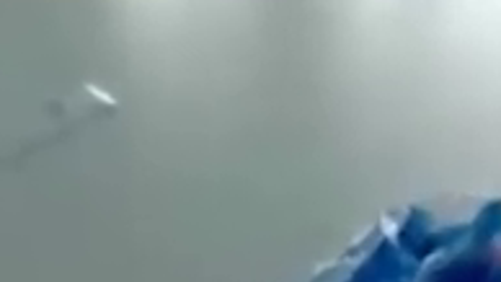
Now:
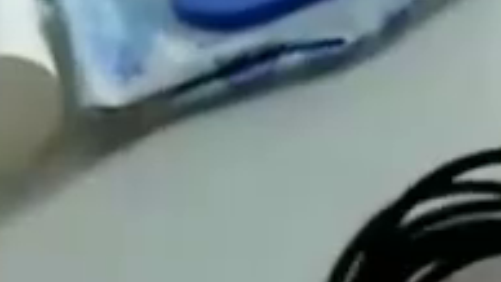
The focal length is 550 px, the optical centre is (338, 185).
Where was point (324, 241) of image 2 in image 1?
out of view
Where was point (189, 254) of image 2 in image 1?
out of view
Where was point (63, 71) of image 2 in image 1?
out of view
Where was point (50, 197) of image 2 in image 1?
out of view
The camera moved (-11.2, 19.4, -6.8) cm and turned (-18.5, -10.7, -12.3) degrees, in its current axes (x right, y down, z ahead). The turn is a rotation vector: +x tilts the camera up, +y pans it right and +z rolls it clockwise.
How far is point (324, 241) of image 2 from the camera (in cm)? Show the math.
Match in image 1: out of view, so can't triangulate
Depth by eye ≈ 16.0 cm
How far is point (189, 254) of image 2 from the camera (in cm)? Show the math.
Match in image 1: out of view, so can't triangulate
Depth by eye ≈ 15.6 cm
